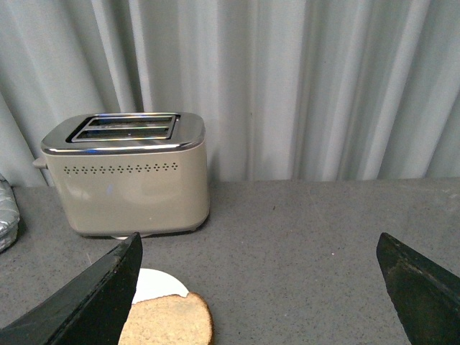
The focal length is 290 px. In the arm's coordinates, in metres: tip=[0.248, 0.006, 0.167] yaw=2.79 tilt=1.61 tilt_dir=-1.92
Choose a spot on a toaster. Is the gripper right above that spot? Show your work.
Toaster: pixel (128, 172)
Where the gripper would land: below the picture
Offset right in the picture ~ -0.169 m
Offset up in the picture ~ 0.307 m
Picture right, in the arm's axes = (cos(yaw), sin(yaw)) = (cos(2.79), sin(2.79)) = (-0.939, 0.344)
Picture up, in the arm's axes = (-sin(yaw), cos(yaw)) = (-0.344, -0.939)
Move = offset right * picture right + offset up * picture up = -0.169 * (-0.939, 0.344) + 0.307 * (-0.344, -0.939) = (0.053, -0.346) m
Goal = tip + move = (0.248, 0.006) + (0.053, -0.346) = (0.301, -0.340) m
Distance to move = sqrt(0.053**2 + (-0.346)**2) = 0.350 m
Lined up (within 0.02 m)? 0.350 >= 0.02, so no
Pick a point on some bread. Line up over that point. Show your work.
Bread: pixel (175, 320)
Where the gripper would land: below the picture
Offset right in the picture ~ -0.086 m
Offset up in the picture ~ 0.150 m
Picture right, in the arm's axes = (cos(yaw), sin(yaw)) = (cos(2.79), sin(2.79)) = (-0.939, 0.344)
Picture up, in the arm's axes = (-sin(yaw), cos(yaw)) = (-0.344, -0.939)
Move = offset right * picture right + offset up * picture up = -0.086 * (-0.939, 0.344) + 0.150 * (-0.344, -0.939) = (0.029, -0.170) m
Goal = tip + move = (0.248, 0.006) + (0.029, -0.170) = (0.277, -0.164) m
Distance to move = sqrt(0.029**2 + (-0.170)**2) = 0.172 m
Already lined up (within 0.02 m)? 0.172 >= 0.02, so no
